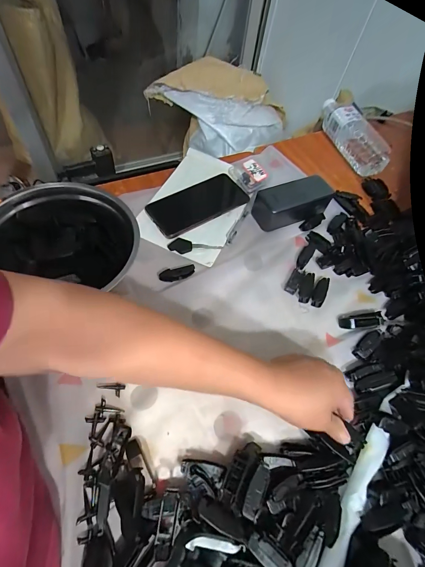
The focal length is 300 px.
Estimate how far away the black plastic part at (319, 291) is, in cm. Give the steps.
Edges: (324, 277), (315, 307)
True size across the view ~ 4.7 cm
Size in the image = sqrt((324 - 315)**2 + (307 - 277)**2) = 31 px
Distance = focal length * true size / size in the image = 300 * 4.7 / 31 = 45.5 cm
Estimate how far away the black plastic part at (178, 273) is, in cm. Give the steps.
Edges: (158, 277), (194, 270)
True size across the view ~ 5.4 cm
Size in the image = sqrt((194 - 158)**2 + (277 - 270)**2) = 37 px
Distance = focal length * true size / size in the image = 300 * 5.4 / 37 = 43.8 cm
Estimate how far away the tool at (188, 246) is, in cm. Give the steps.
Edges: (173, 240), (220, 249)
True size across the view ~ 7.5 cm
Size in the image = sqrt((220 - 173)**2 + (249 - 240)**2) = 48 px
Distance = focal length * true size / size in the image = 300 * 7.5 / 48 = 46.9 cm
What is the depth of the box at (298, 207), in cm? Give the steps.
Edges: (252, 215), (332, 189)
True size across the view ~ 14.6 cm
Size in the image = sqrt((332 - 252)**2 + (215 - 189)**2) = 84 px
Distance = focal length * true size / size in the image = 300 * 14.6 / 84 = 52.1 cm
